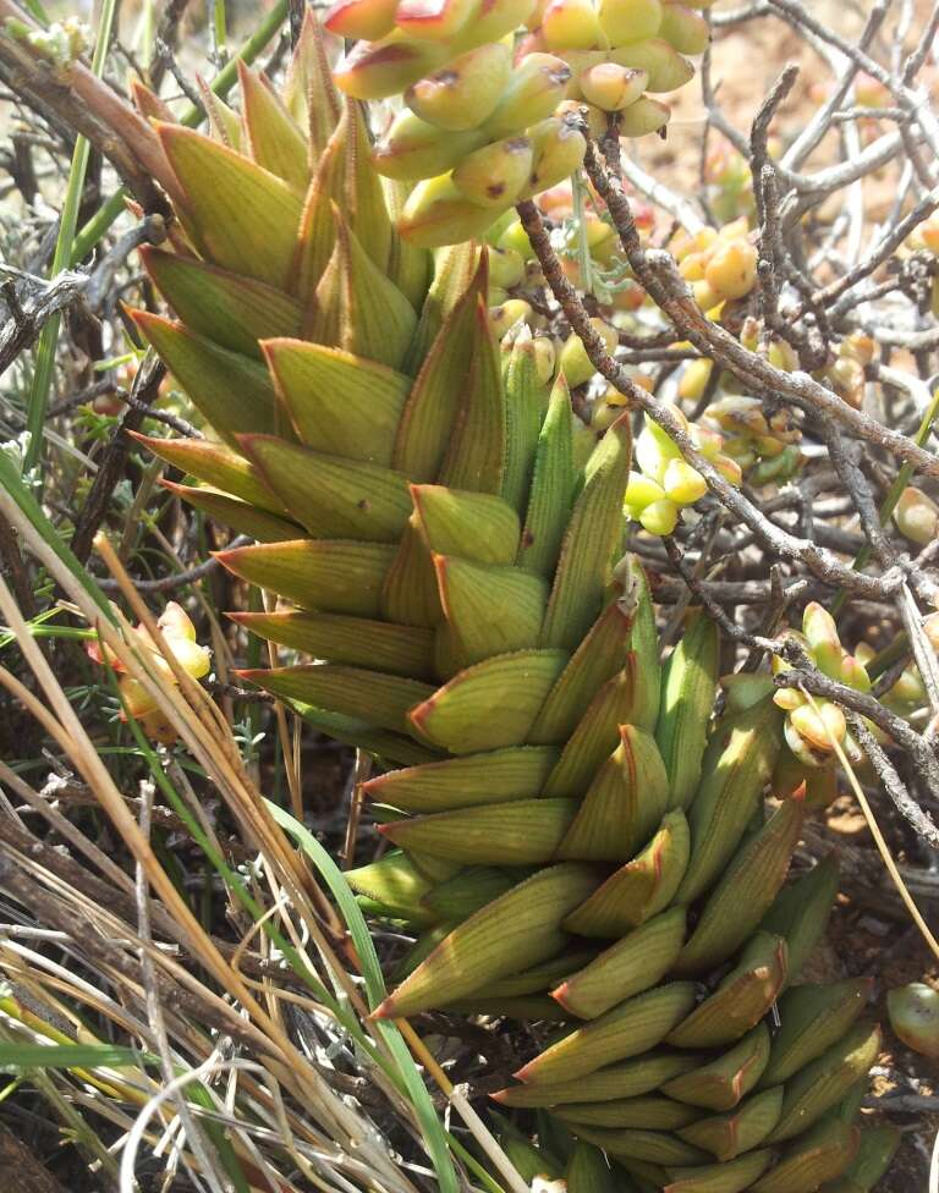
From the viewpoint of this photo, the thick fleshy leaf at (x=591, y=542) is 9.1 in away.
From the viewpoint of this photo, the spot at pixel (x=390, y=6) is 7.8 in away.
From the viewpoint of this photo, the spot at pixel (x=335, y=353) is 8.3 in away.
